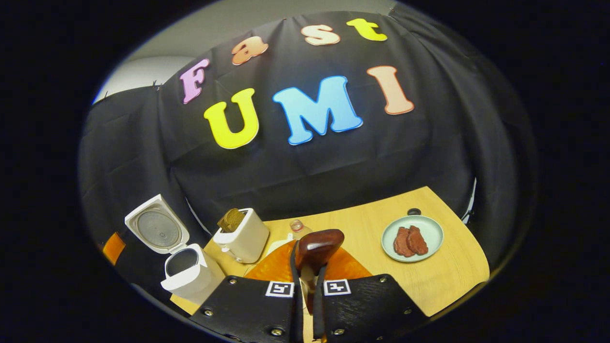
From the viewpoint of this photo, the chopstick holder @ (242, 234) is 49cm away.
Looking through the camera, the wooden spoon @ (317, 245) is about 8cm away.
Of pixel (303, 181) and pixel (306, 242), the more distant from the viewpoint is pixel (303, 181).
The actual distance between pixel (303, 181) and pixel (306, 242) is close to 67cm.
Of pixel (328, 139) and pixel (261, 265), the one nearer the lens is pixel (261, 265).
Of pixel (390, 263) and pixel (343, 187), the lower depth value goes to pixel (390, 263).
The distance from the camera to pixel (225, 229) is 48cm.
Straight-line distance, the chopstick holder @ (242, 234) to the wooden spoon @ (317, 245): 51cm.
